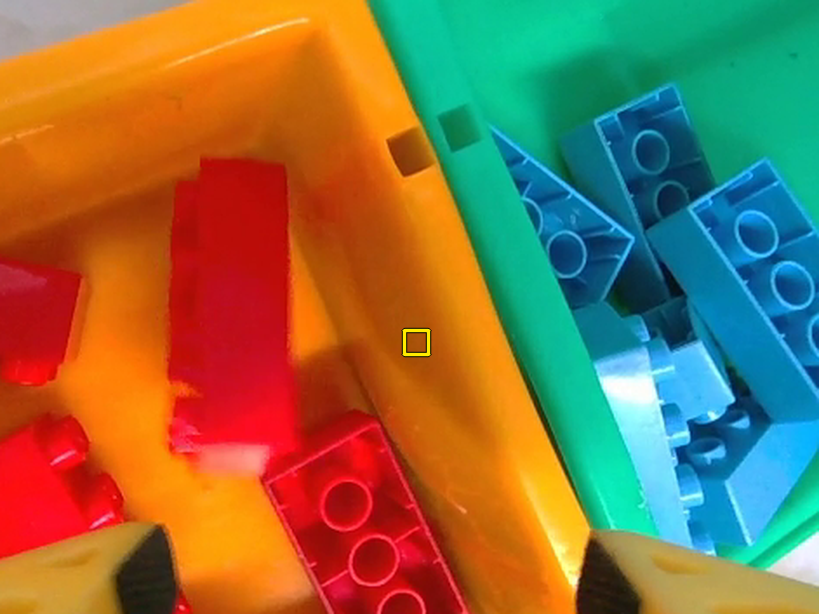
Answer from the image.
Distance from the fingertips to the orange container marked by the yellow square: 2.1 in.
